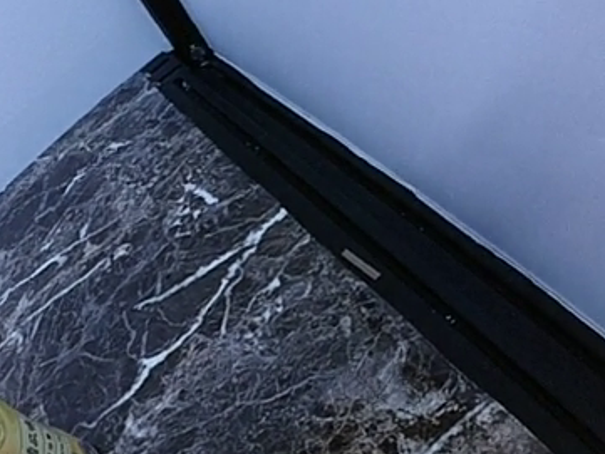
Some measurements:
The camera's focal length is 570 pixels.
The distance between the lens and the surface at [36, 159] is 0.543 m.
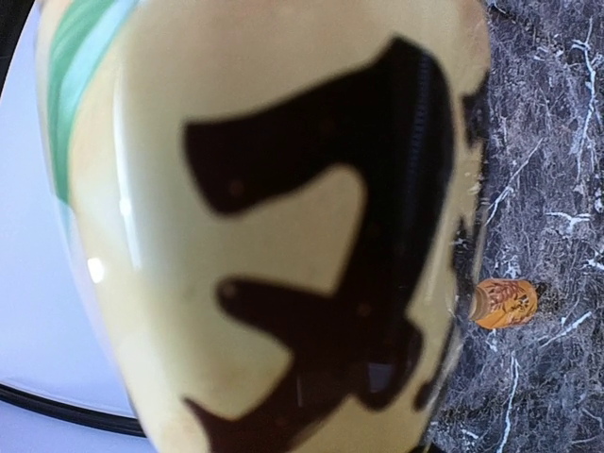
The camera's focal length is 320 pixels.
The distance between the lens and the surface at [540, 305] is 0.328 m.
